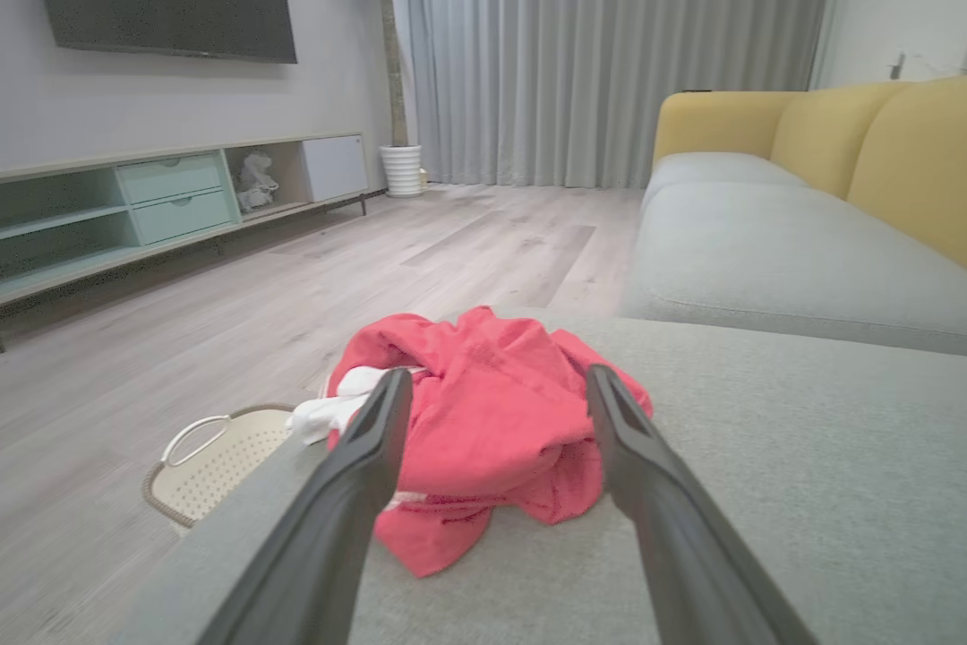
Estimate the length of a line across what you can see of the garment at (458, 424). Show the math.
True size ~ 19.5 cm
Edge pixels: (350, 340), (575, 516)
Size in pixels = sqrt((575 - 350)**2 + (516 - 340)**2) = 286 px
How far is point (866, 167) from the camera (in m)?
1.250
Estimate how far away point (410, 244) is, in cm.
218.7
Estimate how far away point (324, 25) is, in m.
2.689
